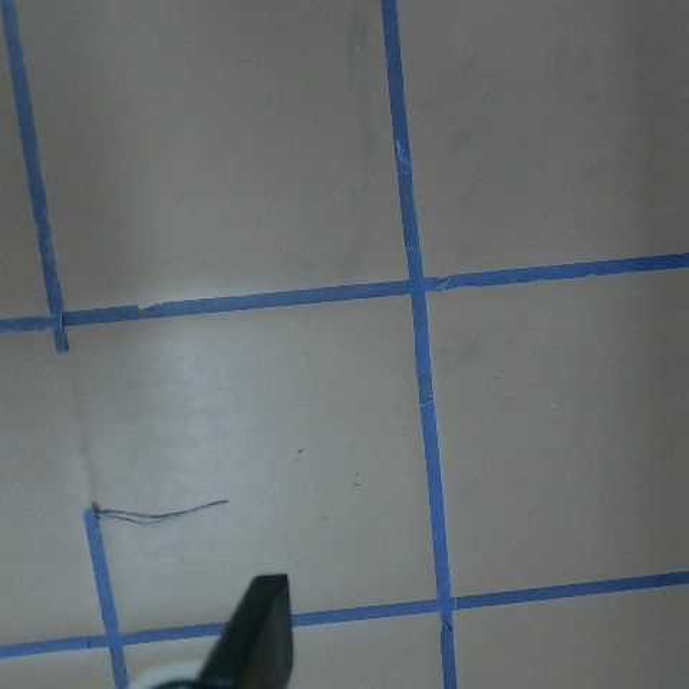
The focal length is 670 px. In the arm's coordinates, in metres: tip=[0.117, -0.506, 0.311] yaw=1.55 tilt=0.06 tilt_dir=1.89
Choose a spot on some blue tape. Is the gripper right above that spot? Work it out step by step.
Blue tape: at (29, 164)
Where the gripper would land: (435, 389)
Gap right in the image ≈ -0.264 m
Gap up in the image ≈ 0.162 m
Image right, in the arm's axes = (cos(yaw), sin(yaw)) = (cos(1.55), sin(1.55)) = (0.021, 1.000)
Image up, in the arm's axes = (-sin(yaw), cos(yaw)) = (-1.000, 0.021)
Move = gap right × image right + gap up × image up = -0.264 × (0.021, 1.000) + 0.162 × (-1.000, 0.021) = (-0.168, -0.261) m
New position = tip + move = (0.117, -0.506) + (-0.168, -0.261) = (-0.051, -0.767) m
Length of the move = √((-0.168)² + (-0.261)²) = 0.310 m
Lined up (within 0.02 m)? 0.310 ≥ 0.02, so no
